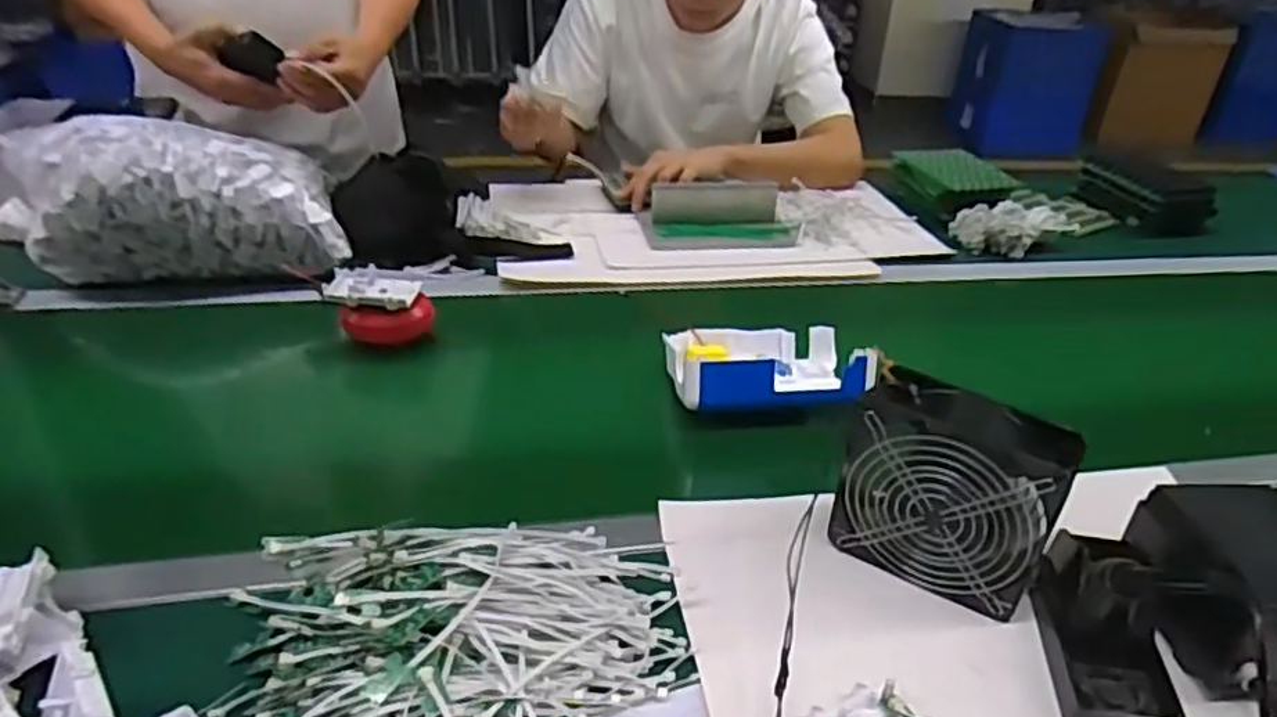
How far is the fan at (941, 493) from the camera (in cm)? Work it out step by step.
Opposite edges: (847, 426), (1060, 513)
True span ~ 17.1 cm
Span in the image = sqrt((1060 - 847)**2 + (513 - 426)**2) = 230 px
Focal length ~ 850 px
Distance from the camera = focal length * true span / span in the image = 850 * 17.1 / 230 = 63.2 cm
